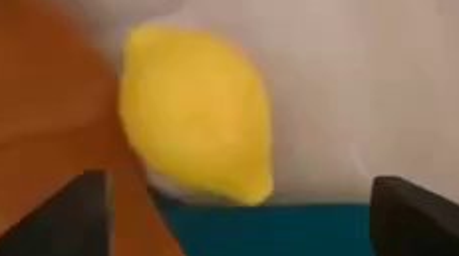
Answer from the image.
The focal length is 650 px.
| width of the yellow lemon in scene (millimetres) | 42 |
